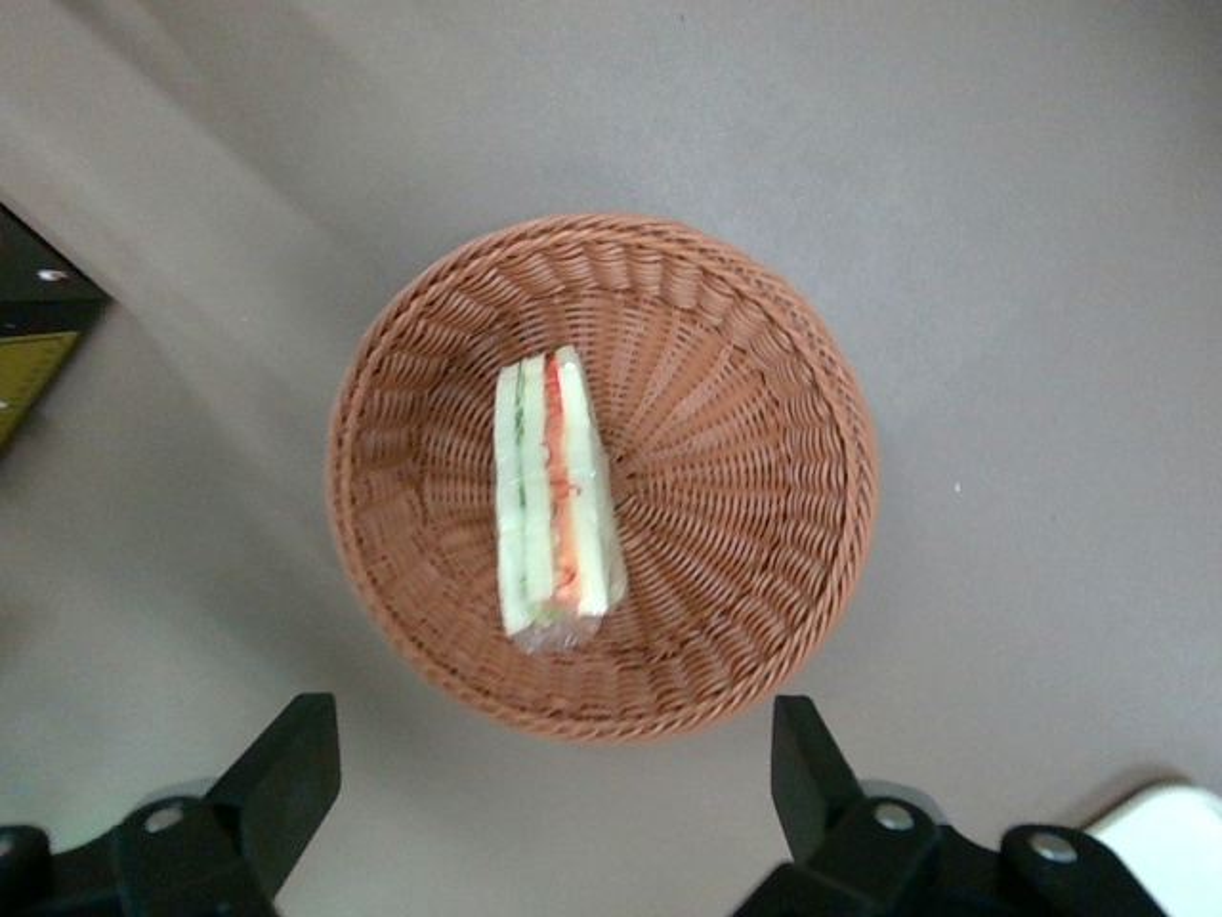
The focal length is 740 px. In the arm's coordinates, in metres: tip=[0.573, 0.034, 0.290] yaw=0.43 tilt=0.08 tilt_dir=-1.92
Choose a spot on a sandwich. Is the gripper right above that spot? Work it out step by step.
Sandwich: pixel (556, 497)
Going straight down, the gripper lands at: (619, 456)
Gap right in the image ≈ -0.026 m
Gap up in the image ≈ -0.004 m
Image right, in the arm's axes = (cos(yaw), sin(yaw)) = (cos(0.43), sin(0.43)) = (0.909, 0.417)
Image up, in the arm's axes = (-sin(yaw), cos(yaw)) = (-0.417, 0.909)
Move = gap right × image right + gap up × image up = -0.026 × (0.909, 0.417) + (-0.004) × (-0.417, 0.909) = (-0.022, -0.014) m
Target = tip + move = (0.573, 0.034) + (-0.022, -0.014) = (0.551, 0.020) m
Length of the move = √((-0.022)² + (-0.014)²) = 0.026 m
Lined up (within 0.02 m)? 0.026 ≥ 0.02, so no
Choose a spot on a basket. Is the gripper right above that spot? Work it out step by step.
Basket: pixel (764, 440)
Going straight down, the gripper lands at: (619, 456)
Gap right in the image ≈ 0.083 m
Gap up in the image ≈ 0.008 m
Image right, in the arm's axes = (cos(yaw), sin(yaw)) = (cos(0.43), sin(0.43)) = (0.909, 0.417)
Image up, in the arm's axes = (-sin(yaw), cos(yaw)) = (-0.417, 0.909)
Move = gap right × image right + gap up × image up = 0.083 × (0.909, 0.417) + 0.008 × (-0.417, 0.909) = (0.072, 0.042) m
Target = tip + move = (0.573, 0.034) + (0.072, 0.042) = (0.645, 0.076) m
Length of the move = √(0.072² + 0.042²) = 0.083 m
Lined up (within 0.02 m)? 0.083 ≥ 0.02, so no
